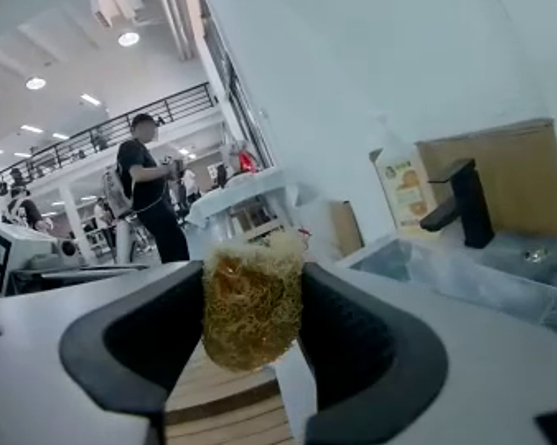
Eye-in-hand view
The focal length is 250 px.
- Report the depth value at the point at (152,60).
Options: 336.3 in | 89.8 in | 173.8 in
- 173.8 in
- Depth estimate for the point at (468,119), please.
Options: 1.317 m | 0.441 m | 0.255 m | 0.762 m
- 0.441 m
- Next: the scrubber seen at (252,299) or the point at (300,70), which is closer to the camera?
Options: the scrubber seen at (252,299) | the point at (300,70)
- the scrubber seen at (252,299)
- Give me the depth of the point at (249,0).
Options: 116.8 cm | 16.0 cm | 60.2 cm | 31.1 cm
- 116.8 cm
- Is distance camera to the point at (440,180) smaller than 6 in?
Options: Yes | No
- No
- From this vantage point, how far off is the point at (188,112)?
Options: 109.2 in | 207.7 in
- 207.7 in
